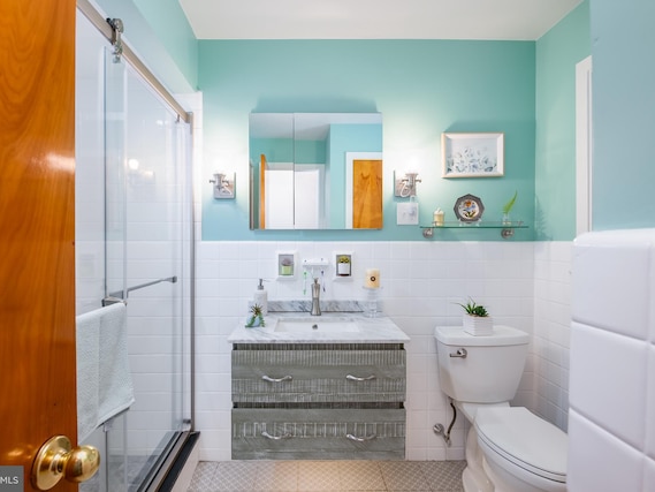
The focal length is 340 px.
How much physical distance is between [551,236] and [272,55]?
1886 millimetres

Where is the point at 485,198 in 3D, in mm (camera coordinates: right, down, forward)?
(926, -278, 2077)

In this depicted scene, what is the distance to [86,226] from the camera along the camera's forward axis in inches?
42.9

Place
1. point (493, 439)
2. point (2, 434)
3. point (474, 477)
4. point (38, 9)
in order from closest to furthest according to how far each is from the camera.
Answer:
point (2, 434)
point (38, 9)
point (493, 439)
point (474, 477)

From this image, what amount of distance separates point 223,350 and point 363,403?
35.7 inches

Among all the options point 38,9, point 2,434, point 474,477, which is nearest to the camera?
point 2,434

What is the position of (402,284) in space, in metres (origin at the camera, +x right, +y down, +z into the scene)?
(0.44, 0.22, 2.05)

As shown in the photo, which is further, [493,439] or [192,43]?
[192,43]

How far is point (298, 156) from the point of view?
6.59 ft

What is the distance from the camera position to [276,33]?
6.40 feet

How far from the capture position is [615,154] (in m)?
0.59

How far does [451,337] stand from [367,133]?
1.22 metres

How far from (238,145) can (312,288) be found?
3.09 feet

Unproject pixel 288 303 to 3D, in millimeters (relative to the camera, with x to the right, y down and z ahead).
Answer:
(-233, 337, 2005)

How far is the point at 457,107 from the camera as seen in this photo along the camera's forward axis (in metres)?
2.06

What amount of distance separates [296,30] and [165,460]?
93.2 inches

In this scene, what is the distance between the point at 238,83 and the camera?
1.99 metres

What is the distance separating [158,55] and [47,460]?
1624mm

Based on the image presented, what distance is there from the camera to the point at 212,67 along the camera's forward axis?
197 centimetres

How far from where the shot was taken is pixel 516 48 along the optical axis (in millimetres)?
2072

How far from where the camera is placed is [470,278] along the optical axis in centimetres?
207

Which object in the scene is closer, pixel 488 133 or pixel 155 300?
pixel 155 300

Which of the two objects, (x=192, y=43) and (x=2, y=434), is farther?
(x=192, y=43)
